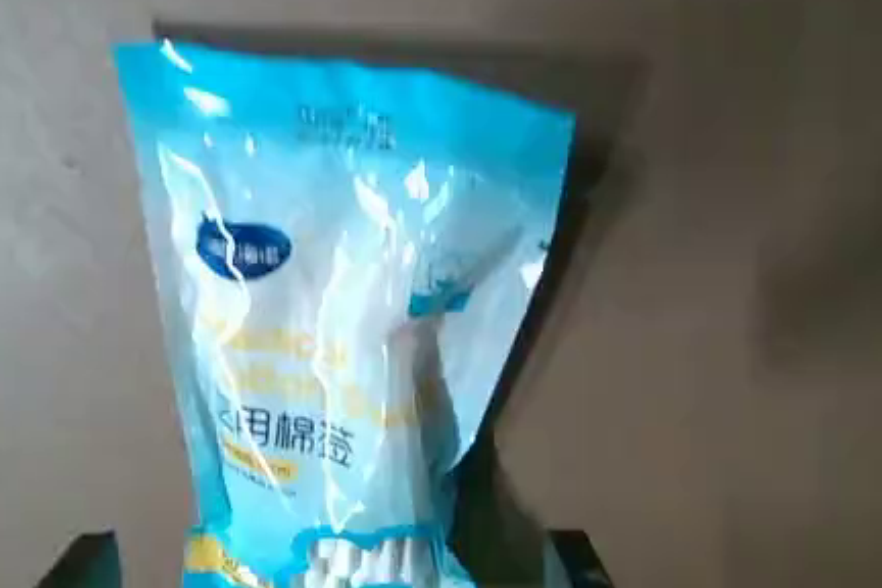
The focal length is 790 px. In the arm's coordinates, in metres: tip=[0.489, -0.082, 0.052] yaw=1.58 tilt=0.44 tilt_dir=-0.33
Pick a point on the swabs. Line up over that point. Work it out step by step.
Swabs: at (341, 344)
Spot straight below the gripper: (369, 423)
Gap right in the image ~ -0.006 m
Gap up in the image ~ 0.019 m
Image right, in the arm's axes = (cos(yaw), sin(yaw)) = (cos(1.58), sin(1.58)) = (-0.009, 1.000)
Image up, in the arm's axes = (-sin(yaw), cos(yaw)) = (-1.000, -0.009)
Move = gap right * image right + gap up * image up = -0.006 * (-0.009, 1.000) + 0.019 * (-1.000, -0.009) = (-0.019, -0.006) m
New position = tip + move = (0.489, -0.082) + (-0.019, -0.006) = (0.470, -0.088) m
Distance to move = sqrt((-0.019)**2 + (-0.006)**2) = 0.01992 m
Already lined up (within 0.02 m)? 0.01992 < 0.02, so yes
